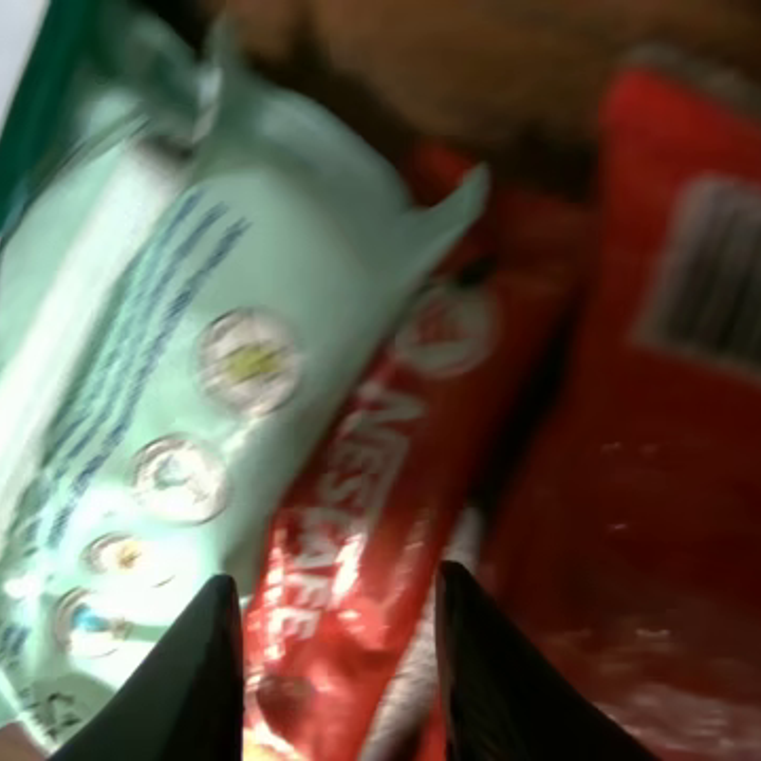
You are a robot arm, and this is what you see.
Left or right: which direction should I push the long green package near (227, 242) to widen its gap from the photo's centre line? left
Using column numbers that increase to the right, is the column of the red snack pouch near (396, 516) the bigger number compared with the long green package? yes
